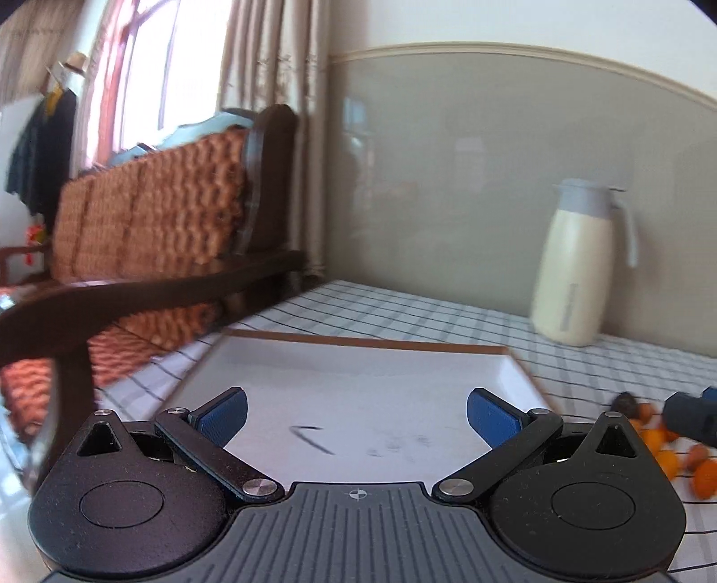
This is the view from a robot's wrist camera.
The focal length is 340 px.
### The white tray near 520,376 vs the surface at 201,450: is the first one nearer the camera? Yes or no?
no

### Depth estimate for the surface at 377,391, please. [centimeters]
Approximately 34.7 centimeters.

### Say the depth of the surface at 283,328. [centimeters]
Approximately 49.4 centimeters.

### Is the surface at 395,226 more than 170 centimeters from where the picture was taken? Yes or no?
no

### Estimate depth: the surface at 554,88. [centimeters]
Depth: 47.2 centimeters.

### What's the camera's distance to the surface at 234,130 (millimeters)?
645 millimeters or so.

